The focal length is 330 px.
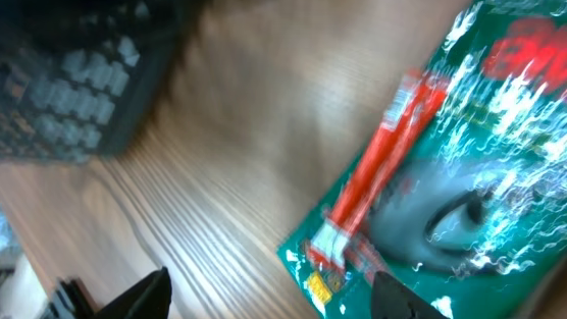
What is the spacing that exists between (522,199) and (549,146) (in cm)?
3.1

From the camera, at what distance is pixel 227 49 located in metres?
0.350

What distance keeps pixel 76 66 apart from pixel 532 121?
1.176 ft

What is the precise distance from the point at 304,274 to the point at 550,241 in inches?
6.08

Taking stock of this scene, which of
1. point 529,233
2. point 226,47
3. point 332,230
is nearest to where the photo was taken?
point 529,233

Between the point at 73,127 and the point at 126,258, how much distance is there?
0.511 feet

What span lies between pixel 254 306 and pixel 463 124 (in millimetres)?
218

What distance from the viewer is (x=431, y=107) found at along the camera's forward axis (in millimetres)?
228

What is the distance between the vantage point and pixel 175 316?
1.063 ft

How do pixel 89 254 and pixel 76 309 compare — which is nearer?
pixel 76 309

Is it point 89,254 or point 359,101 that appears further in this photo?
point 89,254

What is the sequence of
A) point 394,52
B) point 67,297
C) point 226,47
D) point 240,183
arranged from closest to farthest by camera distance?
point 394,52 < point 240,183 < point 226,47 < point 67,297

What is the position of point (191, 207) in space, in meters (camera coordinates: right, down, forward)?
(-0.096, 0.049, 0.337)

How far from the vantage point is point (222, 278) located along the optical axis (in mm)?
305

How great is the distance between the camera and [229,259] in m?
0.305

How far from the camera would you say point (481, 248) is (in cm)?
18.6

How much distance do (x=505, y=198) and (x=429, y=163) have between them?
4.8 cm

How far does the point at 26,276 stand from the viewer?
6.338 feet

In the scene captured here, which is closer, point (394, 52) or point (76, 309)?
point (394, 52)

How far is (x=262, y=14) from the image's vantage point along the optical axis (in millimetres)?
336

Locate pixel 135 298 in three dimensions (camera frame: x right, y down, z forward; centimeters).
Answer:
(-3.3, 3.1, 7.2)

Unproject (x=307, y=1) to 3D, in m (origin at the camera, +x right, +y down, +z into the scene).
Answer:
(0.022, -0.149, 0.314)

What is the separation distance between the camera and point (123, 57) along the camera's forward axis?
1.105 feet
